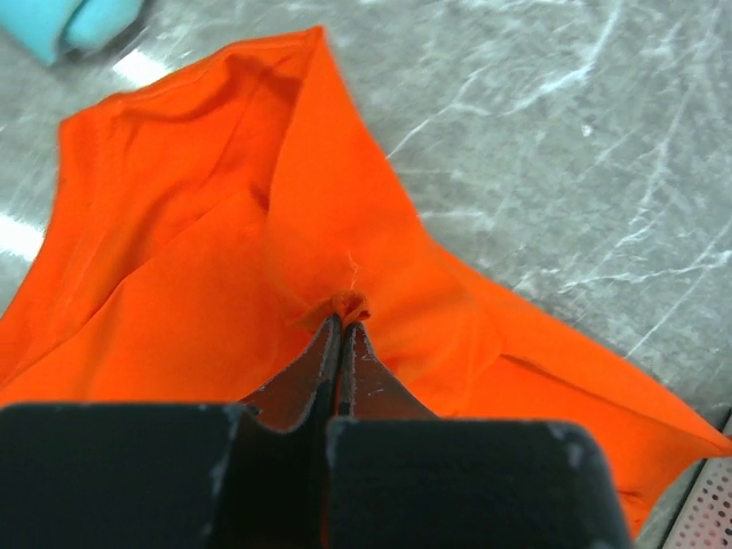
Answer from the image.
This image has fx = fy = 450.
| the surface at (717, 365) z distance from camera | 48cm |
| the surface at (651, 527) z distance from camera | 50cm |
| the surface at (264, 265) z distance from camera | 23cm |
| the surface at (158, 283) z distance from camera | 24cm |
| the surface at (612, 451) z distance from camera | 42cm |
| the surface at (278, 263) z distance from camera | 23cm |
